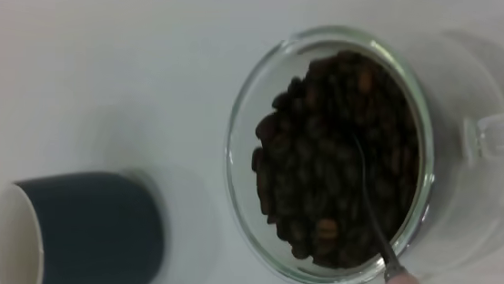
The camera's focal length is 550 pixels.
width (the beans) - 0.068 m
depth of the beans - 0.200 m
